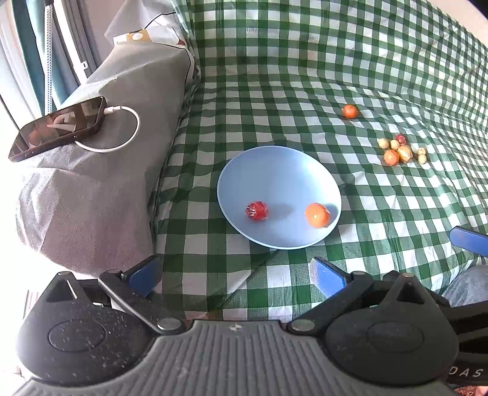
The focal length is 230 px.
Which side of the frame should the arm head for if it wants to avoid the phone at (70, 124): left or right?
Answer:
right
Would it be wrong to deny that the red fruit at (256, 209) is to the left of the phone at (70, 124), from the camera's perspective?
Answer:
no
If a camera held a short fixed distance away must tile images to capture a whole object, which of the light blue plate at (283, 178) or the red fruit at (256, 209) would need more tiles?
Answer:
the light blue plate
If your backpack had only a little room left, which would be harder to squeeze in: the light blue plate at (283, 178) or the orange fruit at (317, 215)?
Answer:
the light blue plate
